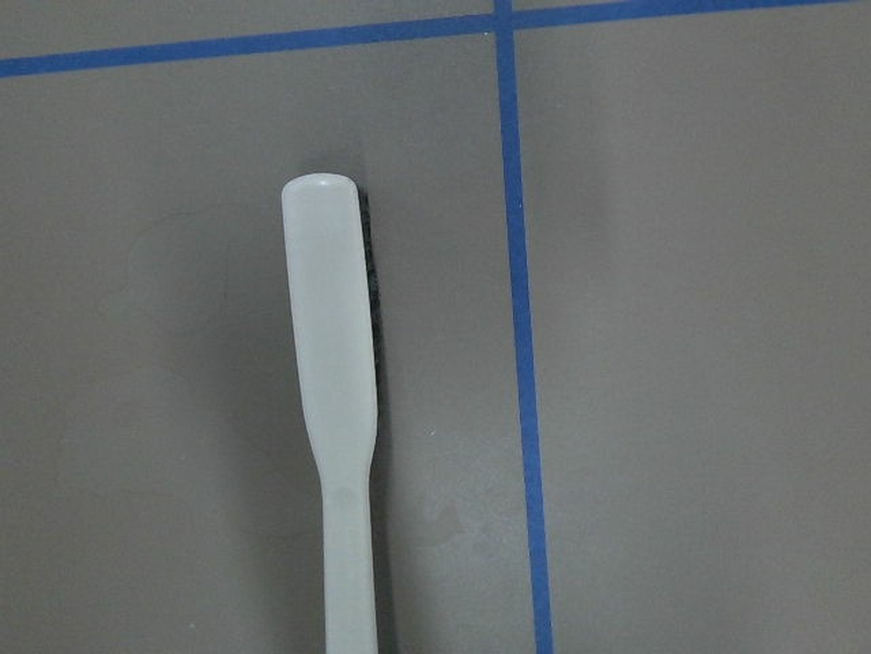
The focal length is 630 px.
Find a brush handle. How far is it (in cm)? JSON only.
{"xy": [340, 525], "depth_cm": 32.9}
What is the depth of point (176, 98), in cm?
36.1
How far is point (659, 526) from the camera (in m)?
0.367
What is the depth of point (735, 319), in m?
0.357
